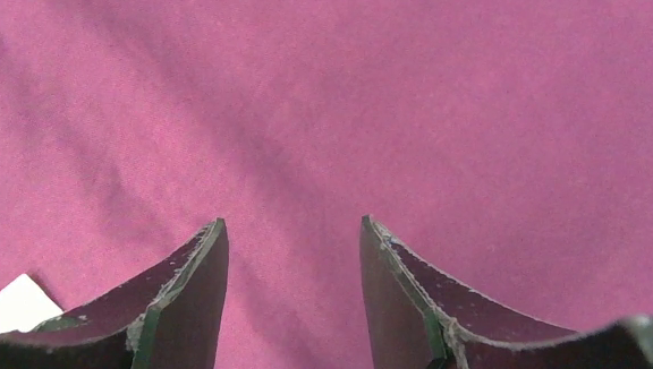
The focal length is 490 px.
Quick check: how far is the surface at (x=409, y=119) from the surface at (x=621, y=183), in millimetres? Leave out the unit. 108
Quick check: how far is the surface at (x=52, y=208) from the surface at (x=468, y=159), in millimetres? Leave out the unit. 190
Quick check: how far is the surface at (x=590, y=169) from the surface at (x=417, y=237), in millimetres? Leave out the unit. 92
